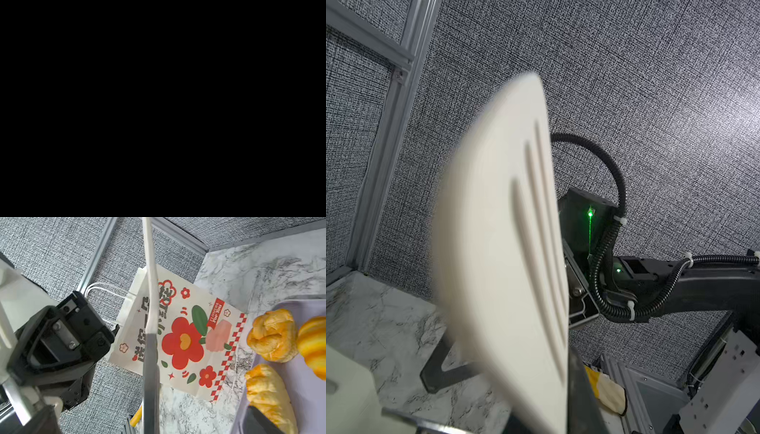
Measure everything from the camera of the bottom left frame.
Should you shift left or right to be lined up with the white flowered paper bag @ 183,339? right
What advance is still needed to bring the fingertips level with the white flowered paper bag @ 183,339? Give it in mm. 312 millimetres
